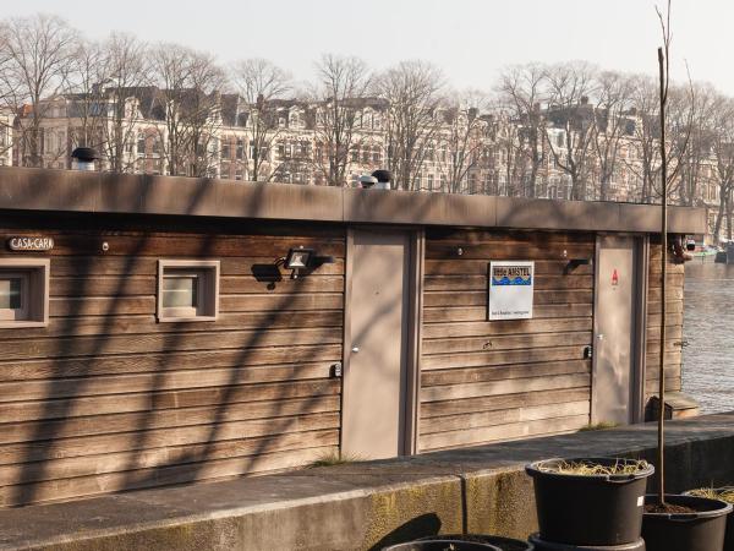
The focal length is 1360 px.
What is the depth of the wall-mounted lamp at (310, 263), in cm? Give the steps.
Opposite edges: (290, 277), (333, 257)
Real span ≈ 32.4 cm
Span in the image = √((333 - 290)² + (277 - 257)²) = 47 px
Depth = focal length · real span / span in the image = 1360 · 32.4 / 47 = 937.5 cm
